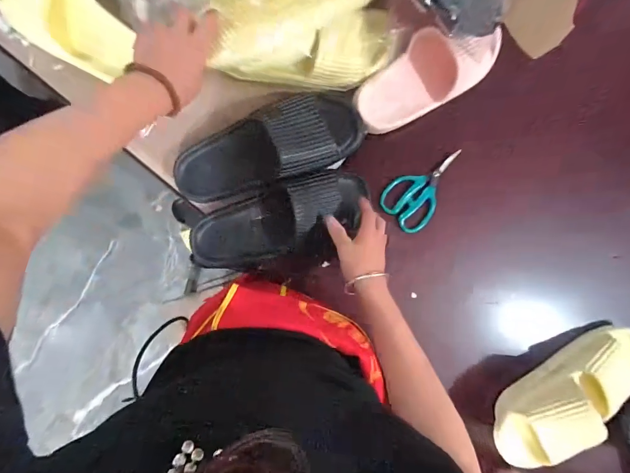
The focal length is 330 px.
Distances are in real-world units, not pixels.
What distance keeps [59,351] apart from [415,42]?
1369mm

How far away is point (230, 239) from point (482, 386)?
19.41 inches

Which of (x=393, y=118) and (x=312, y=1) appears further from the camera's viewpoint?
(x=393, y=118)

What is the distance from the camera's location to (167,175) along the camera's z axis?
0.500 m

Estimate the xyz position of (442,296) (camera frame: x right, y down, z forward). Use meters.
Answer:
(0.462, 0.217, 1.180)

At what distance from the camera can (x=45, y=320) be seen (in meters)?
1.149

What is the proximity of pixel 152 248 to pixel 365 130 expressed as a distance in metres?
1.015

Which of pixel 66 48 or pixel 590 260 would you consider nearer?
pixel 66 48

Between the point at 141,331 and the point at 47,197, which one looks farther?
the point at 141,331

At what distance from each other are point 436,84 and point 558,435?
0.531m

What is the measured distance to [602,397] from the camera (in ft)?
1.575

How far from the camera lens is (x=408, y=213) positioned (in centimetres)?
52.3

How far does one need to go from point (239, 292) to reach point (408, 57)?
418 millimetres

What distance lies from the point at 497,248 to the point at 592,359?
1.949ft

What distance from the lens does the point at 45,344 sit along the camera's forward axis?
1116 mm

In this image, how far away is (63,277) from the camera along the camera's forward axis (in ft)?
3.844

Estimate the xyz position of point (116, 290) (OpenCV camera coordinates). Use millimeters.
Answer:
(-715, 195, 1178)

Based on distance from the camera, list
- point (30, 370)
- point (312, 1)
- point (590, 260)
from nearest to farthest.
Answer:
point (312, 1)
point (590, 260)
point (30, 370)

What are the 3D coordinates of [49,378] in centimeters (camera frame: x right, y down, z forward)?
(-88.6, 47.1, 108.7)

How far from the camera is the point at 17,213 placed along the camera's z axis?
0.229 m

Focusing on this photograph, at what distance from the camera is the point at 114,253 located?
1.176 metres

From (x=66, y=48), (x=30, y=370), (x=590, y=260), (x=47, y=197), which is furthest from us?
(x=30, y=370)

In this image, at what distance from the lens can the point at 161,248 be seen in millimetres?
1213
